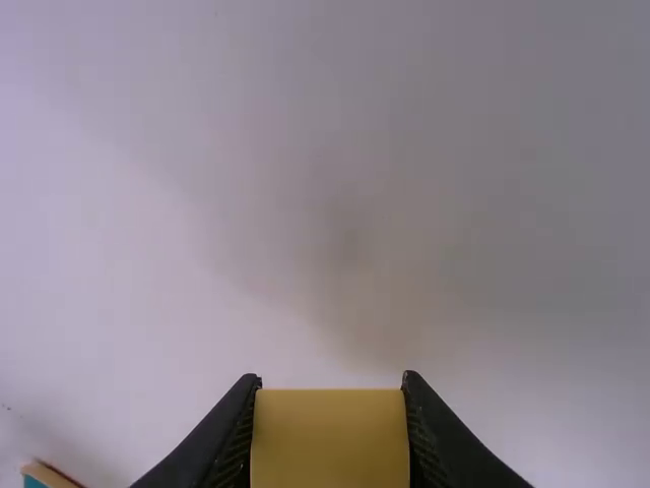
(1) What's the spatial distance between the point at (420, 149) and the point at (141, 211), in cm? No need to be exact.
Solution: The point at (141, 211) lies at a distance from the point at (420, 149) of about 10 centimeters.
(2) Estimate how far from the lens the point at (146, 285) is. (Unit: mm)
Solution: Seen from the camera, the point at (146, 285) lies at a depth of 168 millimeters.
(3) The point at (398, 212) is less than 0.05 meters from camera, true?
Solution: No.
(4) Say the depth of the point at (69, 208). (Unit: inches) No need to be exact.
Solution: The point at (69, 208) has a depth from the camera of 6 inches.
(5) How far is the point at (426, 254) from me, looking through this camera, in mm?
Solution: The depth of the point at (426, 254) is 107 millimeters.
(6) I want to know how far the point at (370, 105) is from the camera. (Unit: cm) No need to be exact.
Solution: The z-distance from the camera to the point at (370, 105) is 9 centimeters.
